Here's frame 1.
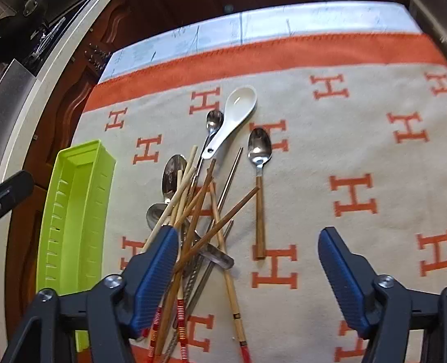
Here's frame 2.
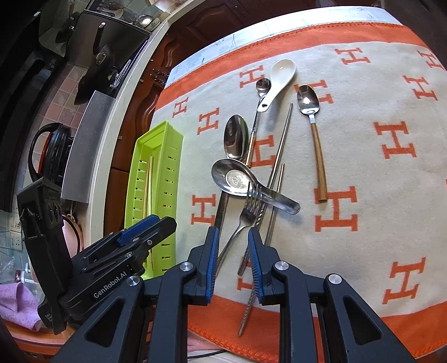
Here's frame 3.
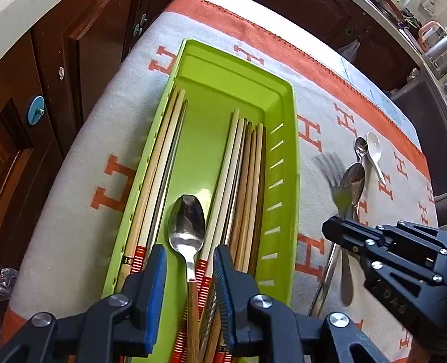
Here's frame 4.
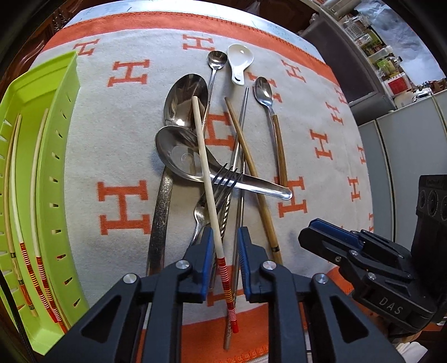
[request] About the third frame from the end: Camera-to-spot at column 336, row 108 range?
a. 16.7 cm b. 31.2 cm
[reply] a.
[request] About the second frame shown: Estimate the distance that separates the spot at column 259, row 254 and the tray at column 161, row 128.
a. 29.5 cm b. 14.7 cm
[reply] a.
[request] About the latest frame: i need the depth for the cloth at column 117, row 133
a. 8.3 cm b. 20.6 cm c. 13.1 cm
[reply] c.
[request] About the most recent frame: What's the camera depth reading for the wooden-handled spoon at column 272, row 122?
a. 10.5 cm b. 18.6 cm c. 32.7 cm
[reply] b.
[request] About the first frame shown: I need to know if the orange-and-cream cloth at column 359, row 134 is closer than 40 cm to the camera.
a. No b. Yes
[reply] b.
